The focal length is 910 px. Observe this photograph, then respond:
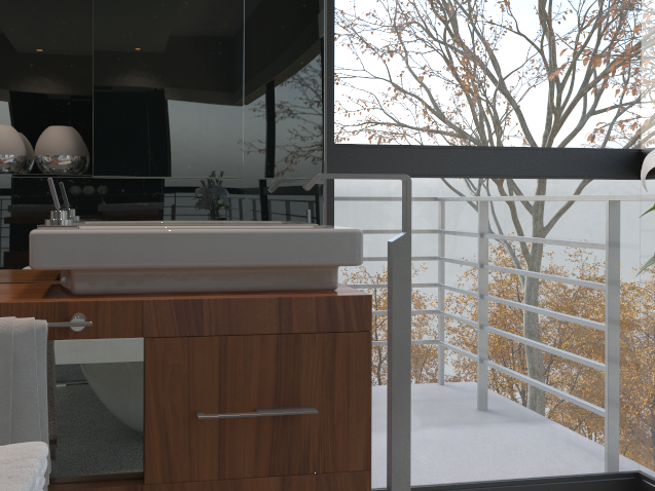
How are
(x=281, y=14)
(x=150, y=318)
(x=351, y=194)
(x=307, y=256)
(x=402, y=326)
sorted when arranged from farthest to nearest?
(x=351, y=194) > (x=281, y=14) > (x=402, y=326) > (x=307, y=256) > (x=150, y=318)

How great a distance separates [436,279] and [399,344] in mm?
2872

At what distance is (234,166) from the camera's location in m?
2.44

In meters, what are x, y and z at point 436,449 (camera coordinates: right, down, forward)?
(0.88, 1.65, 7.48)

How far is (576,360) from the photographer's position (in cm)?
779

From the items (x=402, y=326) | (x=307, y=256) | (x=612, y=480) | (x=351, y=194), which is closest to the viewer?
(x=307, y=256)

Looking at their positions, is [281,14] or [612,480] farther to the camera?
[612,480]

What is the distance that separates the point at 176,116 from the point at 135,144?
131 mm

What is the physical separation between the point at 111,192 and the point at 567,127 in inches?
142

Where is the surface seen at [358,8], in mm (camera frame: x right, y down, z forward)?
(170, -1302, 4962)

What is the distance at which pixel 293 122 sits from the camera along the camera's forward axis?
8.17 ft

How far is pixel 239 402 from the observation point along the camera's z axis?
2.02m

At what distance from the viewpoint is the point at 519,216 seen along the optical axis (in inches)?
201

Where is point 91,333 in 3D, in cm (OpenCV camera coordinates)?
(-50, 19, 194)

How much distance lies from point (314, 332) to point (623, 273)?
3711 mm

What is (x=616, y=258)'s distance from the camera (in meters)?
7.64

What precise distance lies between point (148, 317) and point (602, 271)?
3812 millimetres

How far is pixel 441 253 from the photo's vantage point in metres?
8.51

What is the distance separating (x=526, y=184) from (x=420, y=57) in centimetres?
95

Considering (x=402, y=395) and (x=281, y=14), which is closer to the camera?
(x=402, y=395)

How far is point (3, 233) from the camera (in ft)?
7.65

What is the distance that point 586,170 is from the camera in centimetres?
272

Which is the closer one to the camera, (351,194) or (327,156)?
(327,156)
